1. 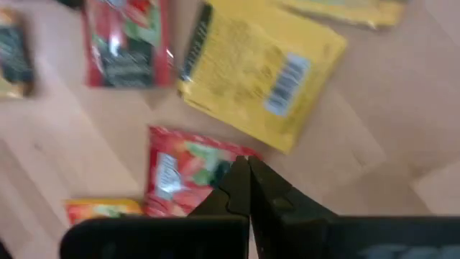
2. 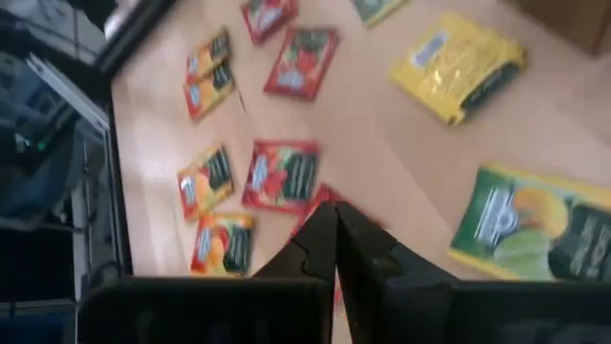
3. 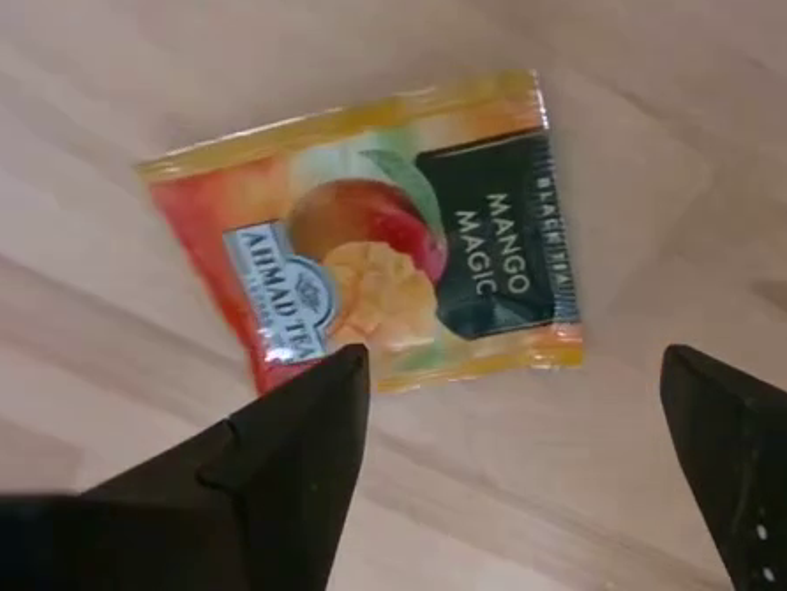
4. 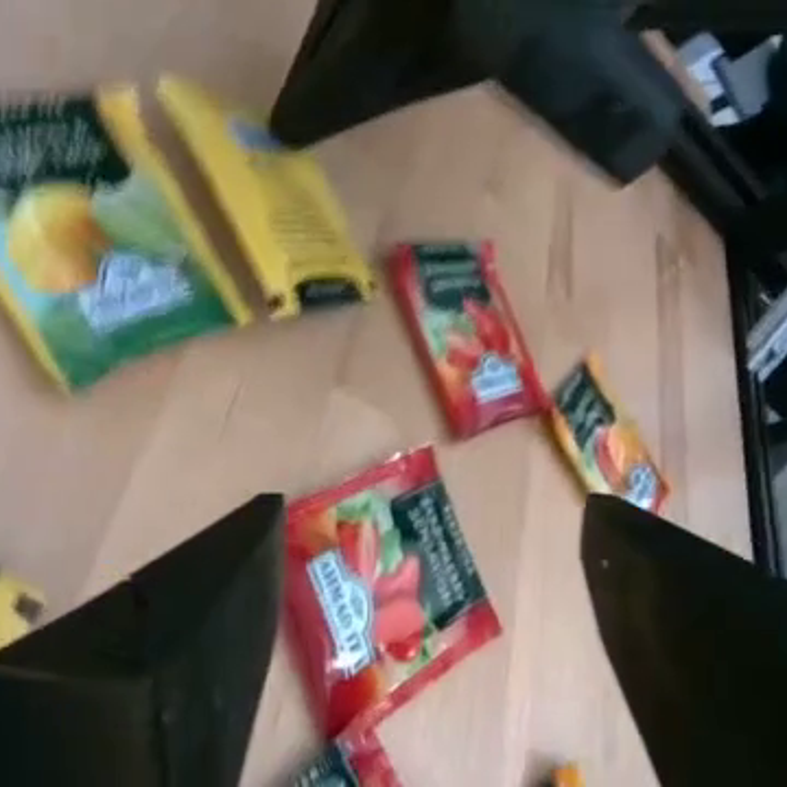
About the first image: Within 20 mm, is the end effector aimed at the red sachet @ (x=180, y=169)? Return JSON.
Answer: {"estimate": false}
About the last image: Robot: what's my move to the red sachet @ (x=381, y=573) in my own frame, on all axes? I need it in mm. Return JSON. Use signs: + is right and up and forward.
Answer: {"right_mm": -1, "up_mm": -62, "forward_mm": 79}
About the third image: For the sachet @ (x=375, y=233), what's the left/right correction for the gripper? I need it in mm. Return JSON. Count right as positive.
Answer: {"right_mm": -30}
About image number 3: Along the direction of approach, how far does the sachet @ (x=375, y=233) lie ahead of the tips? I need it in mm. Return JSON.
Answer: {"estimate_mm": 9}
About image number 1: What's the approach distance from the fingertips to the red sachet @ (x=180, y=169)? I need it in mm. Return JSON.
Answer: {"estimate_mm": 34}
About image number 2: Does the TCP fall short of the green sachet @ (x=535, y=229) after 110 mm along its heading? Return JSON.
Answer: {"estimate": false}
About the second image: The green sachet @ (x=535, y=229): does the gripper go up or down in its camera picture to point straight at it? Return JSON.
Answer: {"estimate": "down"}
